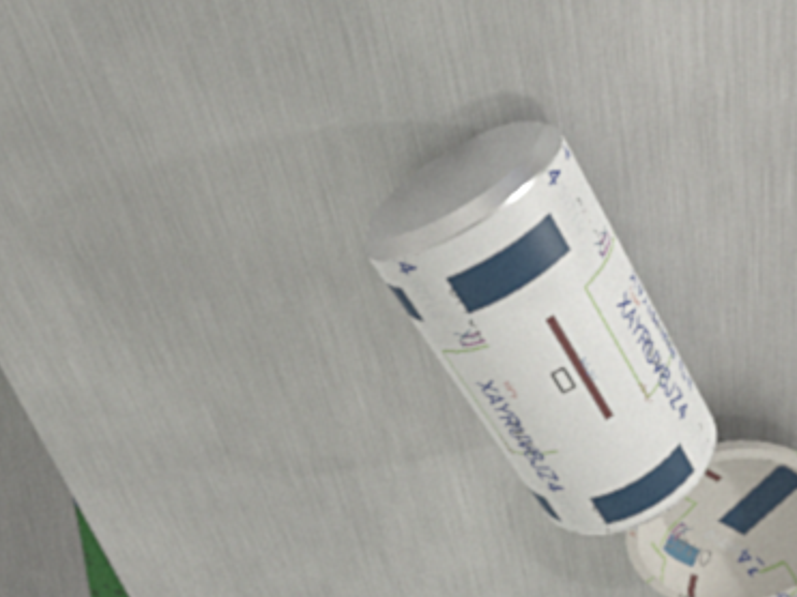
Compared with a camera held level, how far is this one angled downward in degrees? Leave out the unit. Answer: 60
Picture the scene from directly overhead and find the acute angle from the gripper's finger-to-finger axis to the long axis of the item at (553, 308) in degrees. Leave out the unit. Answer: 60
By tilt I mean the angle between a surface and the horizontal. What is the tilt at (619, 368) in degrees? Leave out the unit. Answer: 38
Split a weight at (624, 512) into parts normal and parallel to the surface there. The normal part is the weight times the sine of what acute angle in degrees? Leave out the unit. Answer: 90
